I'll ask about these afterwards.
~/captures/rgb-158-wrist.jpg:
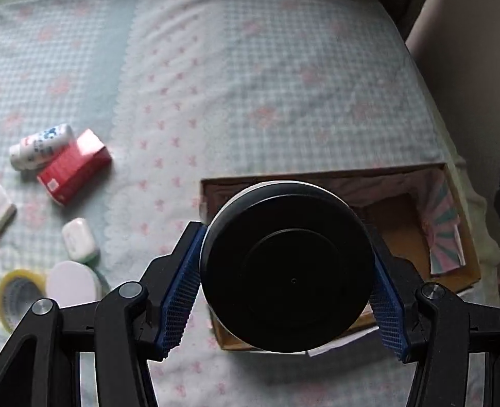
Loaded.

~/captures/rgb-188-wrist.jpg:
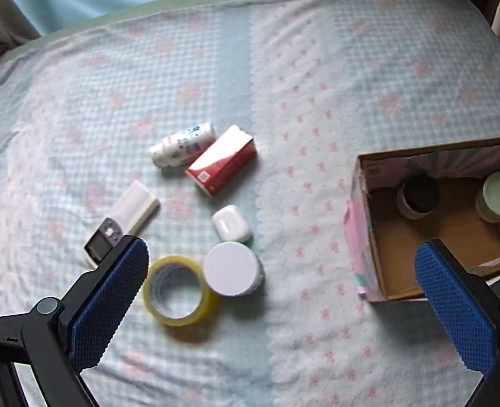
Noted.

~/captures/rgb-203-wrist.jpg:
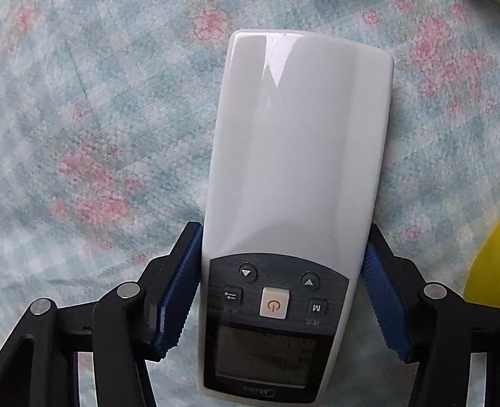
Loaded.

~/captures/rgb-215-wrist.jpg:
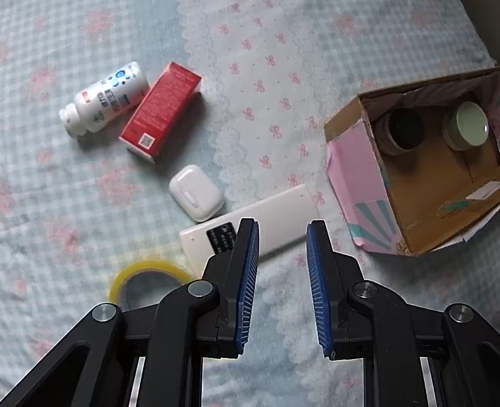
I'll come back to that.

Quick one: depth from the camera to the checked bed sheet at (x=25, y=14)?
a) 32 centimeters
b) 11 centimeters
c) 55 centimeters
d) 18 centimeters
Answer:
a
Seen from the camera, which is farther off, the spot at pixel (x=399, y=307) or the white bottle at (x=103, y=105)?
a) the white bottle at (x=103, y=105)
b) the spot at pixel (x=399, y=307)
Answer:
a
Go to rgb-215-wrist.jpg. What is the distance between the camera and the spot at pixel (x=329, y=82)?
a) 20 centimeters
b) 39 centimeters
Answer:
b
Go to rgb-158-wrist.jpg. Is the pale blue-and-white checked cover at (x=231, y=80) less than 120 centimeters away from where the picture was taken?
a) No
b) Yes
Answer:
b
